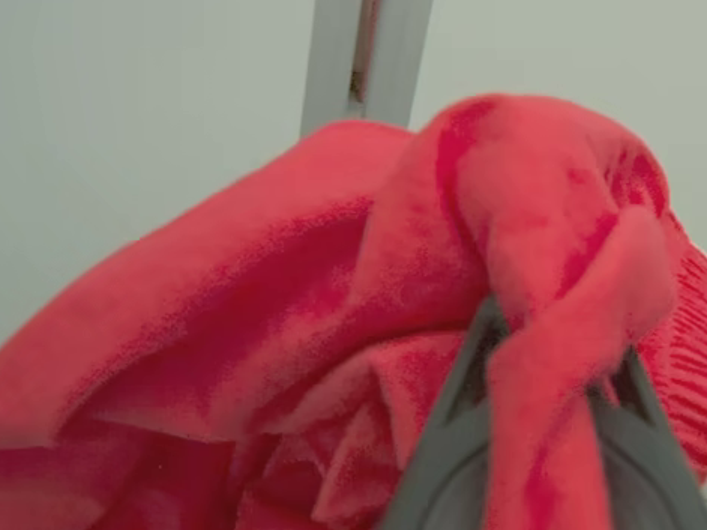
**Question:** Estimate how far from the lens the surface at <59, 8> is. I need it in centimeters.
**Answer:** 50.8 centimeters

**Question:** I want to know how far the surface at <581, 15> is from the camera. I need it in centimeters.
**Answer:** 56.2 centimeters

**Question:** Need depth of the surface at <42, 23> from the camera. I need it in centimeters.
**Answer:** 51.1 centimeters

